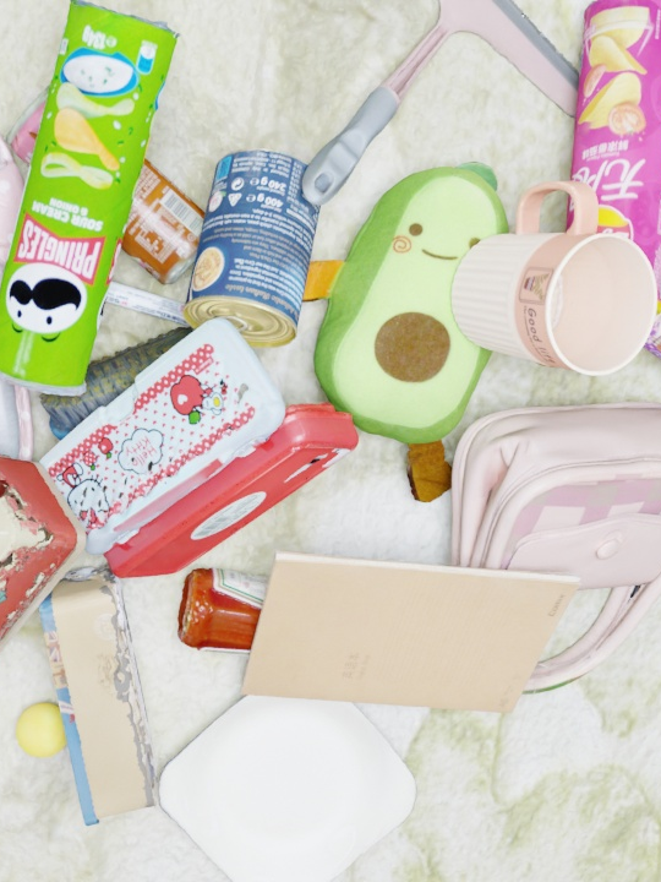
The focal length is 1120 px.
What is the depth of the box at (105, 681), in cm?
81.3
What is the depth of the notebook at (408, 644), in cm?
79.8
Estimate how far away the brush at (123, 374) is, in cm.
79.8
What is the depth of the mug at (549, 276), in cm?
70.8
